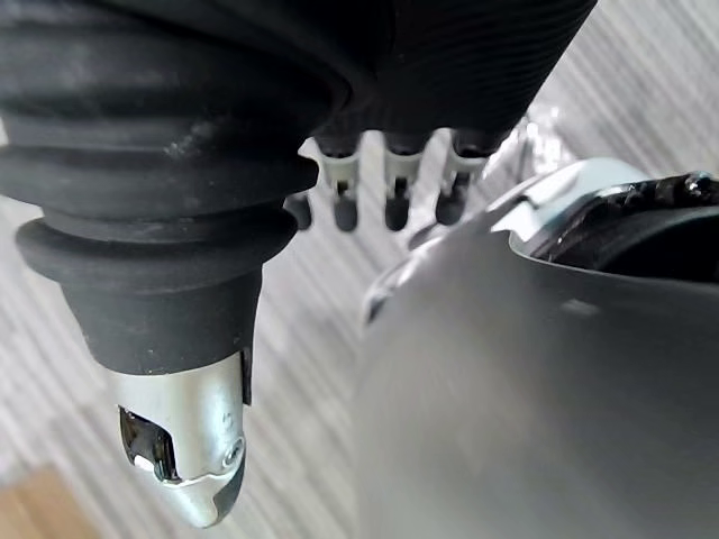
estimated depth of the spot at pixel 240,442: 8.3 cm
the spot at pixel 169,373 z distance from camera: 6.6 cm
measured distance the spot at pixel 682,32 to the spot at pixel 176,354: 95.9 cm
foreground pick, the spot at pixel 27,354 vs the spot at pixel 657,344: the spot at pixel 657,344
true distance the spot at pixel 240,442 to the spot at pixel 657,344: 10.0 cm
excess range of the spot at pixel 682,32 relative to the spot at pixel 296,122: 53.9 cm
lens-to-spot at pixel 176,354 distance: 6.5 cm
